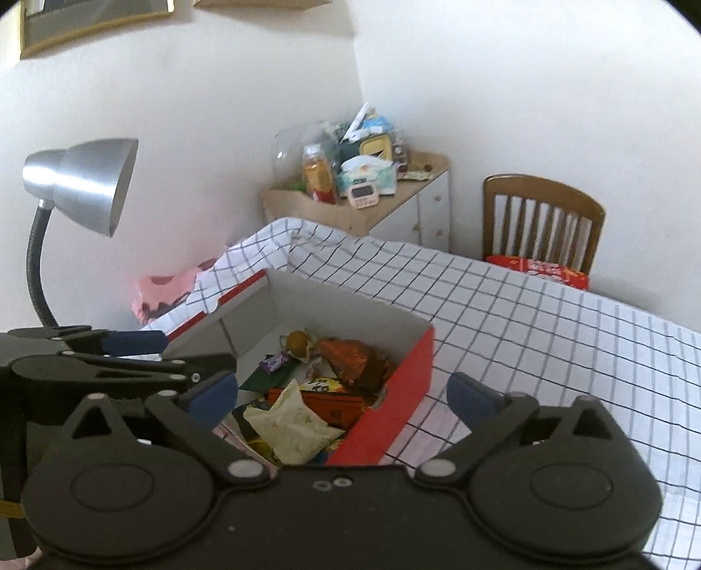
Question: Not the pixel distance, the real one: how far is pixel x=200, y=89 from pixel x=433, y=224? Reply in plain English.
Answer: I get 84.7 centimetres.

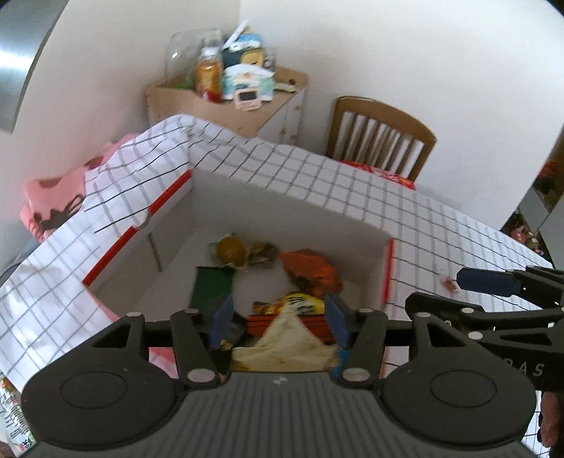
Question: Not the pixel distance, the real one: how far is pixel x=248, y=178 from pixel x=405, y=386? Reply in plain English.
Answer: I get 48.8 centimetres.

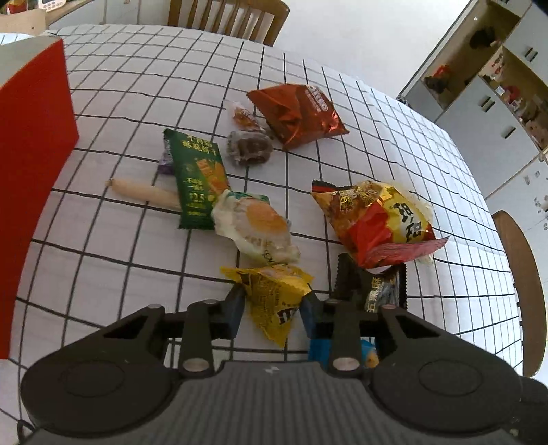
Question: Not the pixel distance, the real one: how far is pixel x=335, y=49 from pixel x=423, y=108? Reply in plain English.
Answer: I get 196.5 centimetres.

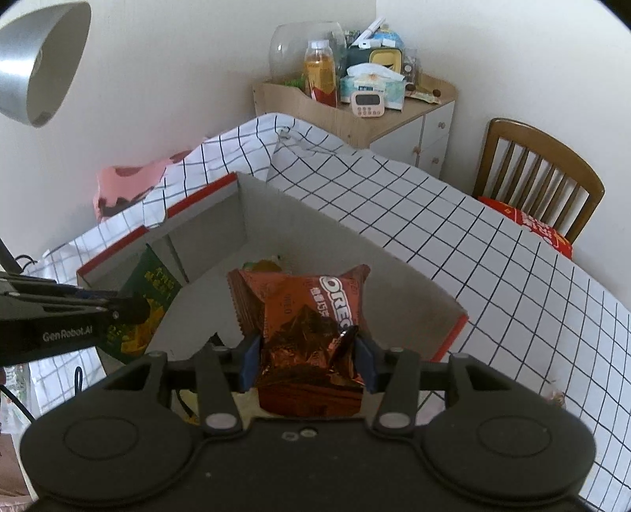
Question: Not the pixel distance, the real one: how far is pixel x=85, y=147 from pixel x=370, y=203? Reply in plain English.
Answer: I get 55.8 centimetres.

